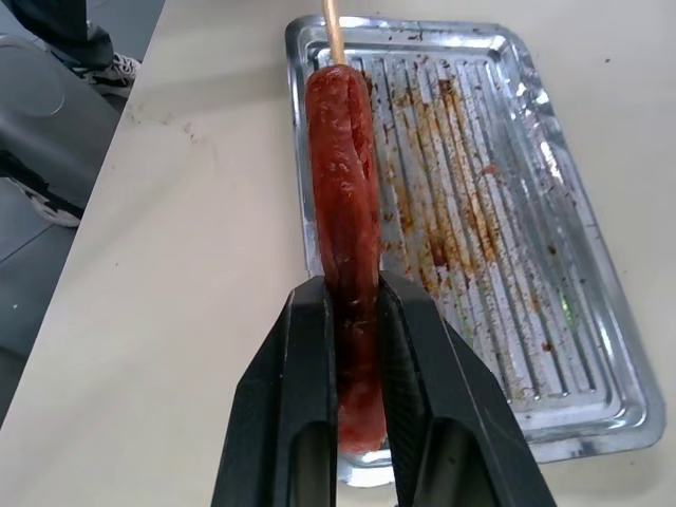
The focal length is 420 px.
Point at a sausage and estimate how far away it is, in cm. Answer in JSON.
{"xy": [343, 179], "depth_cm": 9.1}
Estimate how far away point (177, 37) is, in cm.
22.6
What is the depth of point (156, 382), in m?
0.162
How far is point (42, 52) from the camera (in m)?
0.375
